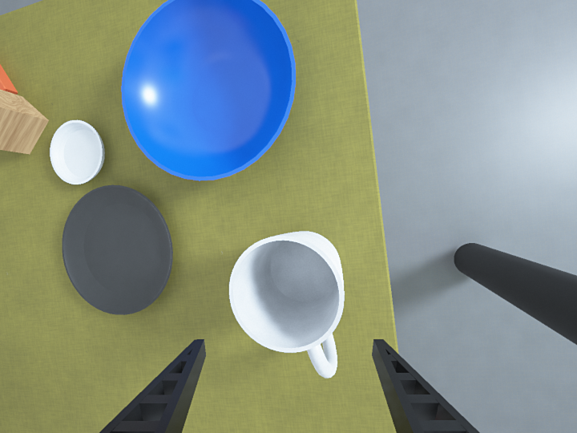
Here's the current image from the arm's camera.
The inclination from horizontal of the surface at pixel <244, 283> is 87 deg.
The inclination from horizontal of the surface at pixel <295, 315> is 86 deg.
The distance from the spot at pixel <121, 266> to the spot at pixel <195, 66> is 21.4 cm.
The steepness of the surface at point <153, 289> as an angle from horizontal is 25 deg.
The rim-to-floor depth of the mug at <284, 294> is 7.4 cm.
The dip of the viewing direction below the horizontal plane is 77 deg.
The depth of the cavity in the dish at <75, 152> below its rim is 0.8 cm.
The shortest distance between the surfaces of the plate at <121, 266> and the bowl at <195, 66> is 5.0 cm.
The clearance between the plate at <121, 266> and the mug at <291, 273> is 9.4 cm.
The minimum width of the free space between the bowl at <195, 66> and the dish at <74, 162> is 6.4 cm.
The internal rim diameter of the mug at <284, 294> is 6.9 cm.
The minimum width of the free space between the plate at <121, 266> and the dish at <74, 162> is 1.1 cm.
